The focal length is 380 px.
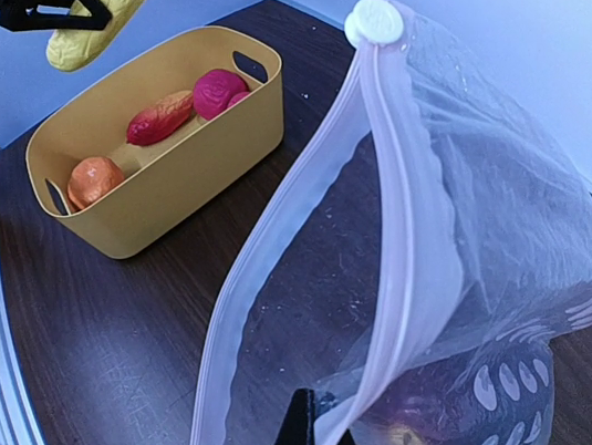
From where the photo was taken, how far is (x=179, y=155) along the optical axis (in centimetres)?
34.6

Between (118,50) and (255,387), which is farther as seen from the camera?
(118,50)

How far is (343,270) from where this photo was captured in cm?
38.0

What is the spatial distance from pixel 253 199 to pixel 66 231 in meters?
0.27

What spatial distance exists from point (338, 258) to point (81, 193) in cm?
31.3

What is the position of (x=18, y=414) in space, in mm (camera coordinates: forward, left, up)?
(315, 325, -225)

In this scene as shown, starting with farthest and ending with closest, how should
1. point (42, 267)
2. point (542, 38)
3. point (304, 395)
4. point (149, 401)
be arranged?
point (42, 267) > point (542, 38) > point (149, 401) > point (304, 395)

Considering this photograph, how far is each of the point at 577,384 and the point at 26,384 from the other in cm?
59.6

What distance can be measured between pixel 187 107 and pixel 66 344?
348 millimetres

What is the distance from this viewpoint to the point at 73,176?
0.41 metres

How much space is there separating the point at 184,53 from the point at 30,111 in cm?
44.0

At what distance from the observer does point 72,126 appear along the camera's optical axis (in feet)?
1.43

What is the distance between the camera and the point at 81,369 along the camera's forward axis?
345 millimetres

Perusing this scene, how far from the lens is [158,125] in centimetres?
48.4

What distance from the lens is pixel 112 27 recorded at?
0.794 ft

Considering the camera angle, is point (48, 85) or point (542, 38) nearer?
point (542, 38)

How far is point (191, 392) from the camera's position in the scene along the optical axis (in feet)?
1.07

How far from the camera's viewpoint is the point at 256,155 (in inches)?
17.21

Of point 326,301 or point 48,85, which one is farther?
point 48,85

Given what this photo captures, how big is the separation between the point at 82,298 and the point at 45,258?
100 mm

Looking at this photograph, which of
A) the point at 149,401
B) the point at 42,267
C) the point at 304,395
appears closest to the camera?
the point at 304,395

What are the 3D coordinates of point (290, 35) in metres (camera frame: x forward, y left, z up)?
(0.636, 0.013, 0.344)

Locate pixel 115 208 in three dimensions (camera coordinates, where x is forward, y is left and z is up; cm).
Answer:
(33.0, 17.2, 1.2)
